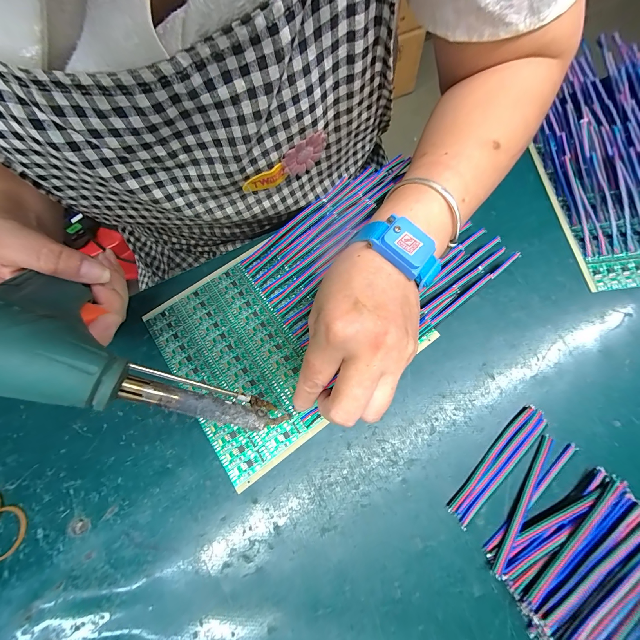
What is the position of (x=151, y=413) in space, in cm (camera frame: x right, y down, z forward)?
(-13.3, 7.4, 21.3)

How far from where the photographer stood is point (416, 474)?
0.630 ft

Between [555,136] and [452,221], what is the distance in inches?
7.68

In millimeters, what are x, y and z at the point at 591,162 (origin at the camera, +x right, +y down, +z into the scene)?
(256, -148, 253)

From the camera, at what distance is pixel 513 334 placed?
0.729 ft

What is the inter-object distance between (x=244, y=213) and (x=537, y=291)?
0.857ft

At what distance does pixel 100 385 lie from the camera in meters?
0.127

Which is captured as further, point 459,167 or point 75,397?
point 459,167

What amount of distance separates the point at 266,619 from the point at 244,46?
323 mm

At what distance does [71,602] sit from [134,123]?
0.298m

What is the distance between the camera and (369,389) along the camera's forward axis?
148 millimetres

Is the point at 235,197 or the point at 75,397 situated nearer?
the point at 75,397

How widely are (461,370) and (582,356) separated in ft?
0.312

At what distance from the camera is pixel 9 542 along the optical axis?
0.613ft

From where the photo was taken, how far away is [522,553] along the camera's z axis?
17.3 cm

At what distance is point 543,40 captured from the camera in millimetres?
189

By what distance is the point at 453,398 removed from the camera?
0.680 ft

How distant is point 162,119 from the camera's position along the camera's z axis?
14.8 centimetres

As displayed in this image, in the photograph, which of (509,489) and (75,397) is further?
(509,489)

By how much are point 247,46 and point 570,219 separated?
0.294 meters

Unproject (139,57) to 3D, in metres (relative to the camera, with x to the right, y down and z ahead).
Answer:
(-0.080, -0.116, 0.119)
